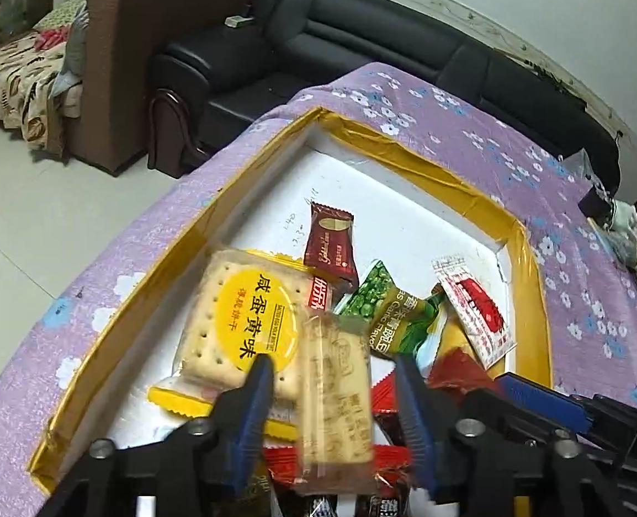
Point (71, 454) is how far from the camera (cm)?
9.3 centimetres.
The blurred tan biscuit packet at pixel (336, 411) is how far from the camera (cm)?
14.1 centimetres.
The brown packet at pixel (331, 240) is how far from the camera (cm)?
20.8 centimetres.
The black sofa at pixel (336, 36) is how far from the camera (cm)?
121.0 centimetres.
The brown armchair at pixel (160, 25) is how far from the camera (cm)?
88.4 centimetres.
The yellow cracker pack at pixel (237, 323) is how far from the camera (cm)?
15.3 centimetres.
